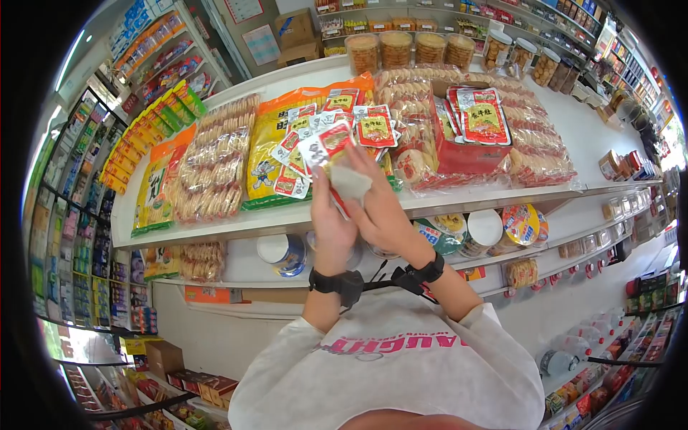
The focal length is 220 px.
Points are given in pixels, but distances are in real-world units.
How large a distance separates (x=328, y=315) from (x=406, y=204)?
27.7 centimetres

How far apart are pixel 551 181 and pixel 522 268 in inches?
28.46

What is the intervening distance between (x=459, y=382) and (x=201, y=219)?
25.63 inches

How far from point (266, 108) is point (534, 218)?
91.9 cm

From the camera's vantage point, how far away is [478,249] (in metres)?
0.542

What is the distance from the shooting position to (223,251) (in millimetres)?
763

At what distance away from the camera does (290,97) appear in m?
0.613

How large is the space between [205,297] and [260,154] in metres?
0.922

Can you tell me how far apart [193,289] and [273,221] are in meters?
0.939

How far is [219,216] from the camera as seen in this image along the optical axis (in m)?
0.482

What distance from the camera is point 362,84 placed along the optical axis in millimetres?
603

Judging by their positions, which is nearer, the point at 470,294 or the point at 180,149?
the point at 470,294

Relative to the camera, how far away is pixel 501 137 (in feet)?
1.008

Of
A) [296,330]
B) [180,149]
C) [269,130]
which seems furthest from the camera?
[180,149]

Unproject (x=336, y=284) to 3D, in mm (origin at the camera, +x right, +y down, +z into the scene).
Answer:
(-39, 108, 358)

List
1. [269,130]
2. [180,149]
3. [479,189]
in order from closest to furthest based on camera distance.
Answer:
[479,189] < [269,130] < [180,149]

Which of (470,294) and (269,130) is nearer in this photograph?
(470,294)

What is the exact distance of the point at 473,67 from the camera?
0.651m

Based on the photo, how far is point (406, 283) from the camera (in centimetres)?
39.5

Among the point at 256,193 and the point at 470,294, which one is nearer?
the point at 470,294

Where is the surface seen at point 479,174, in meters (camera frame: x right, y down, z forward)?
(0.275, -0.105, 0.443)

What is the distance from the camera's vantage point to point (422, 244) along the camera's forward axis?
370mm

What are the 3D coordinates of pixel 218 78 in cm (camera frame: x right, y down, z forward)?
(-158.4, -158.7, 169.9)
